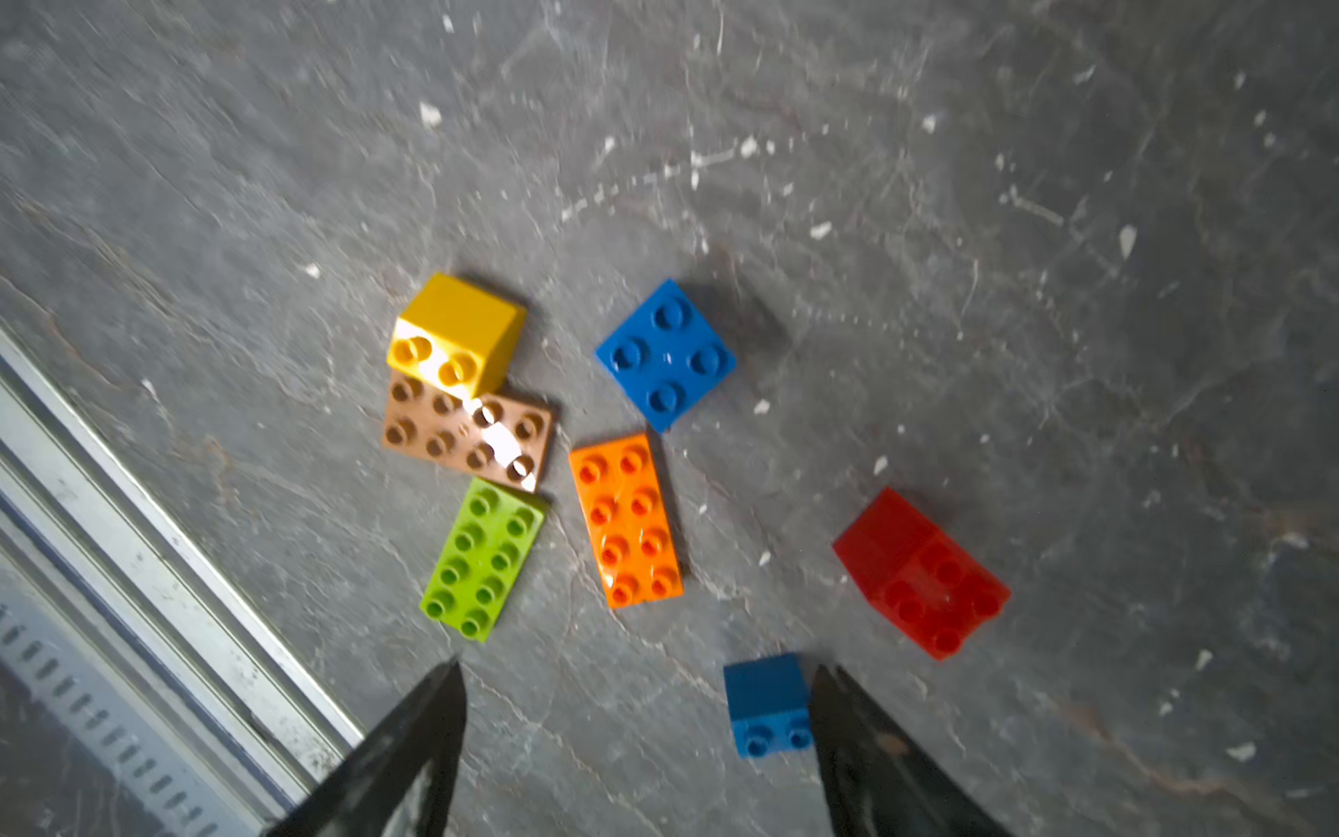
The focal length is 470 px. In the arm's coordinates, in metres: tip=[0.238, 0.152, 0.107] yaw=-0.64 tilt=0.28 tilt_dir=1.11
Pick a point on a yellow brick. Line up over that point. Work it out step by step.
Yellow brick: at (457, 329)
Going straight down, the gripper lands at: (659, 512)
Gap right in the image ~ -0.069 m
Gap up in the image ~ 0.066 m
Image right, in the arm's axes = (cos(yaw), sin(yaw)) = (cos(-0.64), sin(-0.64)) = (0.802, -0.597)
Image up, in the arm's axes = (-sin(yaw), cos(yaw)) = (0.597, 0.802)
Move = gap right * image right + gap up * image up = -0.069 * (0.802, -0.597) + 0.066 * (0.597, 0.802) = (-0.016, 0.094) m
Goal = tip + move = (0.238, 0.152) + (-0.016, 0.094) = (0.222, 0.246) m
Distance to move = sqrt((-0.016)**2 + 0.094**2) = 0.095 m
Lined up already (within 0.02 m)? 0.095 >= 0.02, so no
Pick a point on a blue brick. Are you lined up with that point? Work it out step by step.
Blue brick: at (667, 358)
Going straight down, the gripper lands at: (659, 512)
Gap right in the image ~ 0.001 m
Gap up in the image ~ 0.058 m
Image right, in the arm's axes = (cos(yaw), sin(yaw)) = (cos(-0.64), sin(-0.64)) = (0.802, -0.597)
Image up, in the arm's axes = (-sin(yaw), cos(yaw)) = (0.597, 0.802)
Move = gap right * image right + gap up * image up = 0.001 * (0.802, -0.597) + 0.058 * (0.597, 0.802) = (0.035, 0.046) m
Goal = tip + move = (0.238, 0.152) + (0.035, 0.046) = (0.273, 0.198) m
Distance to move = sqrt(0.035**2 + 0.046**2) = 0.058 m
Lined up (within 0.02 m)? 0.058 >= 0.02, so no
